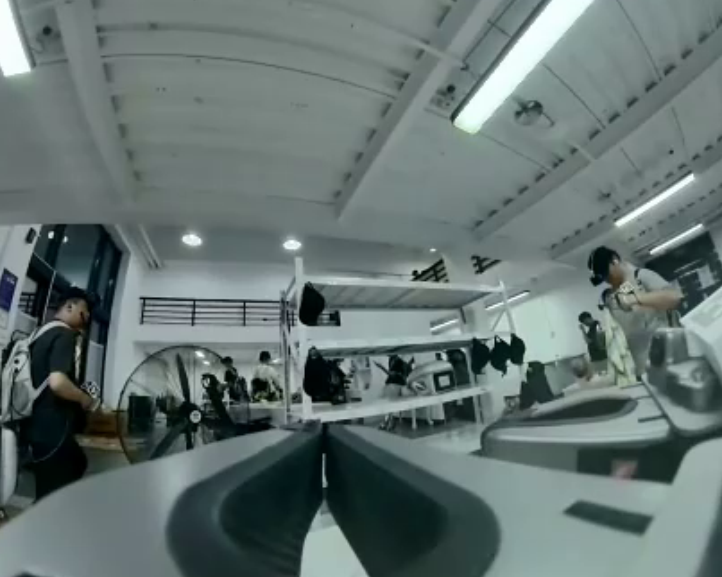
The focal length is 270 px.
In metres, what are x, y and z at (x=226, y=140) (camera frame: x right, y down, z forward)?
(-0.956, -1.107, 1.698)

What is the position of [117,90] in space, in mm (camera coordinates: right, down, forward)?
(-1446, -1267, 1046)

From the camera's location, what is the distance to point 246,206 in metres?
2.26

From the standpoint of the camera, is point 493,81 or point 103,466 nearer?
point 493,81

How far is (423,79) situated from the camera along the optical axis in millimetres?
1388

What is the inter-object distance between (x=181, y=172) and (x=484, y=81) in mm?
2248

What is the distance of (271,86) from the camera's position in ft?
4.59

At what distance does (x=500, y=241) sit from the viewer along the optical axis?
3.71 metres

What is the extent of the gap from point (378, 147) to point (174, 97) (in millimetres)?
1436

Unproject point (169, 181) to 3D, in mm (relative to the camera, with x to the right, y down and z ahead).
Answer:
(-1617, -946, 1893)

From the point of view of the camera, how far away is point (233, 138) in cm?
169.6

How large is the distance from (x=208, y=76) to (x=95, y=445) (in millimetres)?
4861

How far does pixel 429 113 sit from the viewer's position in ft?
5.87

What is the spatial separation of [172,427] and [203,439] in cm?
19.8

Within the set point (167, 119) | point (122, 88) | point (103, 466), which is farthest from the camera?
point (103, 466)

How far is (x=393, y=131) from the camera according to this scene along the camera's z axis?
170.6cm

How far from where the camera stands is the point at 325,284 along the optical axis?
1.74 metres

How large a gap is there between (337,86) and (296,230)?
1359 millimetres

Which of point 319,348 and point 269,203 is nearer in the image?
point 319,348

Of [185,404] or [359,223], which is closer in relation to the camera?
[185,404]

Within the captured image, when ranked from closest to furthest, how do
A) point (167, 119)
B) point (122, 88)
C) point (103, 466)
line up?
point (122, 88), point (167, 119), point (103, 466)

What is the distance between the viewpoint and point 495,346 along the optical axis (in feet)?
7.02

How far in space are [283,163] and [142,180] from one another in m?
1.26
